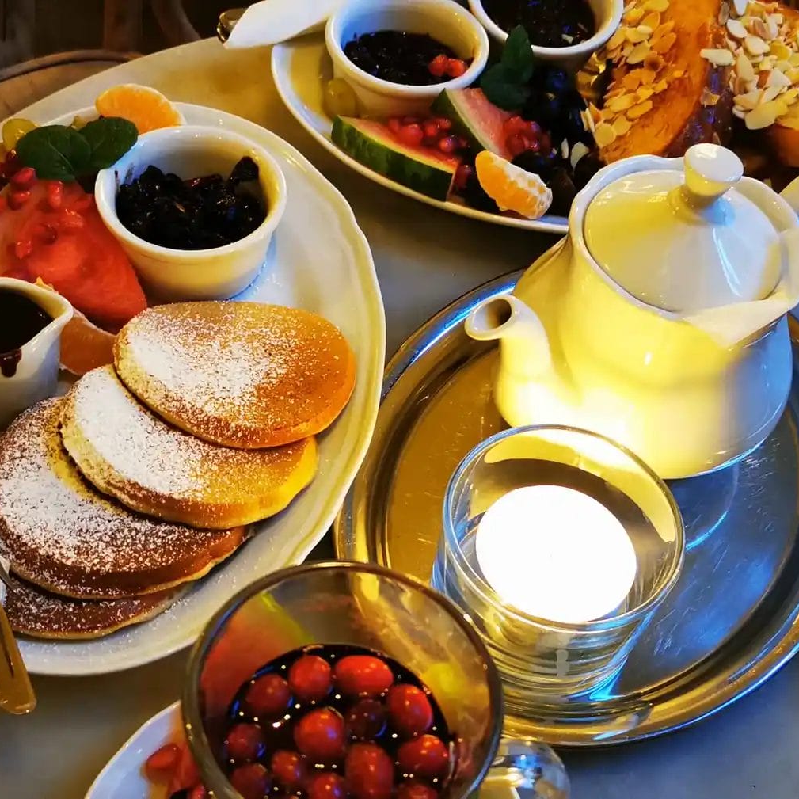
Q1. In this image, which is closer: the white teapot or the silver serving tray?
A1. the white teapot

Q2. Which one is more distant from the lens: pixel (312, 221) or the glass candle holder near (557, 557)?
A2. pixel (312, 221)

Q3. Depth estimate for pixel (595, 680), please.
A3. 0.510 metres

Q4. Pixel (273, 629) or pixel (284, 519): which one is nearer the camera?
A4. pixel (273, 629)

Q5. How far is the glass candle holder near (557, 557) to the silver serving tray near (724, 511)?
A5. 0.101 metres

